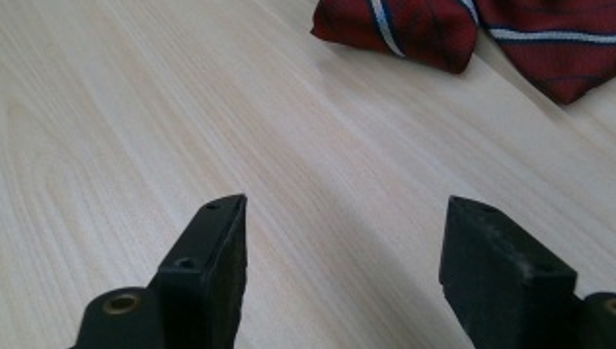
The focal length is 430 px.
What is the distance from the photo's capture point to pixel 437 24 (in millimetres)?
165

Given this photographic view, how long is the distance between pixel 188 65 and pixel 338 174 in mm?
95

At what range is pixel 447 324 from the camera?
0.14m

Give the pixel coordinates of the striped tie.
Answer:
(486,10)

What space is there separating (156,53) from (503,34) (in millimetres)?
158

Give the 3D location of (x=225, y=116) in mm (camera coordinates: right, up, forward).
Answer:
(-37, 26, 191)

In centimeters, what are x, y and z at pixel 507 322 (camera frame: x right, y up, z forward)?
(3.5, -2.6, 7.2)

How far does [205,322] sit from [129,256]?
4.67 inches

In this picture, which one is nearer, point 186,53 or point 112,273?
point 112,273

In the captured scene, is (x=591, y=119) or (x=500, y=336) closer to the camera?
(x=500, y=336)

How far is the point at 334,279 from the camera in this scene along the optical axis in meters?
0.15

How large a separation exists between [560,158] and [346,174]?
0.259ft

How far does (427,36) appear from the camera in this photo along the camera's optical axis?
0.17 meters

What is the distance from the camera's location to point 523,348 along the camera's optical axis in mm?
70

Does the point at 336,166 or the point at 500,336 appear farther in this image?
the point at 336,166

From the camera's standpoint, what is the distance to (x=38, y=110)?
0.21 meters

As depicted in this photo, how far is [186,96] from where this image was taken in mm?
199

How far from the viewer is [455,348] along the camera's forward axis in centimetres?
13.8
